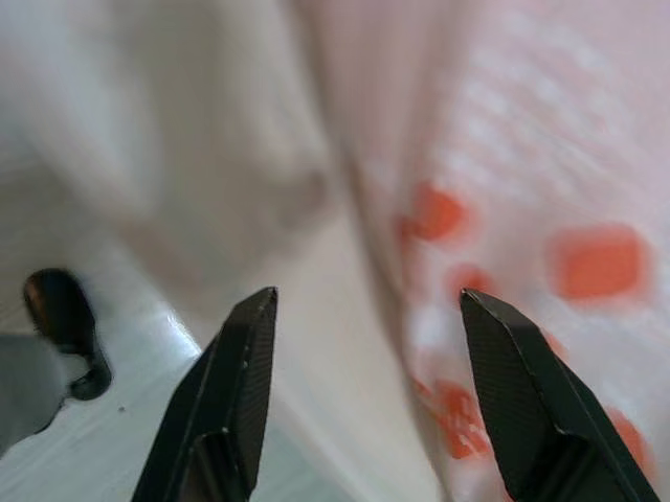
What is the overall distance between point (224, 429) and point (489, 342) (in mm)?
59

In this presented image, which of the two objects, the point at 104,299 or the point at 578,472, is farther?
the point at 104,299

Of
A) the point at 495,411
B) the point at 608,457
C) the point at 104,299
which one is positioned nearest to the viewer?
the point at 608,457

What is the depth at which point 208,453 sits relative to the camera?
68 mm

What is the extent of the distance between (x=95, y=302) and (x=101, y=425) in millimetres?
167

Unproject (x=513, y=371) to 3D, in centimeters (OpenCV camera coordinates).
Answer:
(3.5, 2.4, 8.2)

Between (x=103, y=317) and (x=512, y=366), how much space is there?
0.615 meters

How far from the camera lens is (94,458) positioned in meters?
0.574

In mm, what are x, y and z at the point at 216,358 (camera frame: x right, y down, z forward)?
(-23, 21, 81)

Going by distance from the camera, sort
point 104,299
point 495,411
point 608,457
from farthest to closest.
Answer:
1. point 104,299
2. point 495,411
3. point 608,457

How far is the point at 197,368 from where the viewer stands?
79 mm

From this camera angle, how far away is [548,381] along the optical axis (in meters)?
0.075

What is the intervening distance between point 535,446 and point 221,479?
55 mm

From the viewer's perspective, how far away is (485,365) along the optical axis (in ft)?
0.315

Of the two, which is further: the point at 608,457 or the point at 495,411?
the point at 495,411

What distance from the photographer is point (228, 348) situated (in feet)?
0.271

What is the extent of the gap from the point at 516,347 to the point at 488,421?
2.3 cm

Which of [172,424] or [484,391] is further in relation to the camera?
[484,391]

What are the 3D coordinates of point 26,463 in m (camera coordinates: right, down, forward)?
(-0.399, 0.282, 0.546)

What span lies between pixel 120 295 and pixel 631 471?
0.627 m

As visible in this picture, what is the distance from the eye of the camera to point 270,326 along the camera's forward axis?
10.1 centimetres

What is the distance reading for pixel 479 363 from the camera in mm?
101

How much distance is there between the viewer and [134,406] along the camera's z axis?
1.938 ft
